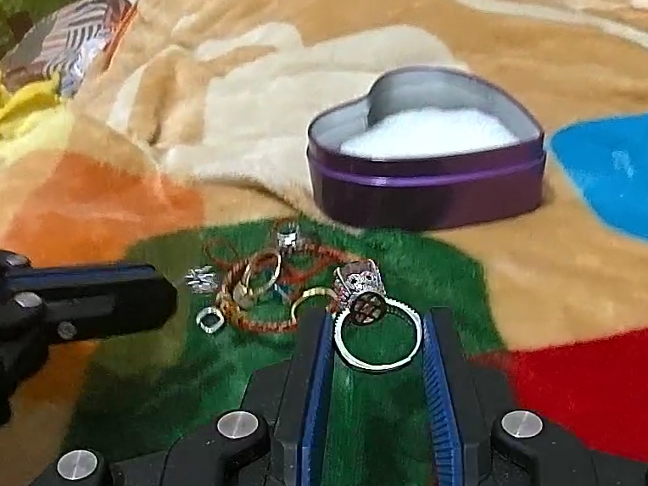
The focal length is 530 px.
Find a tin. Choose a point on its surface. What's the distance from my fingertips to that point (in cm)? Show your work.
Where the fingertips would meet: pixel (373, 341), depth ≈ 12.9 cm
Tin: pixel (427, 187), depth ≈ 20.2 cm
Forward = object depth - fingertip depth = 20.2 - 12.9 = 7.3 cm
Right of the fingertips ≈ 2.2 cm
Down from the fingertips ≈ -4.0 cm
Total distance = sqrt(forward^2 + right^2 + down^2) = sqrt(7.3^2 + 2.2^2 + (-4.0)^2) = 8.6 cm
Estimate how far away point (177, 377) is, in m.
0.17
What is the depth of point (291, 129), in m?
0.30
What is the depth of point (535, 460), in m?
0.07
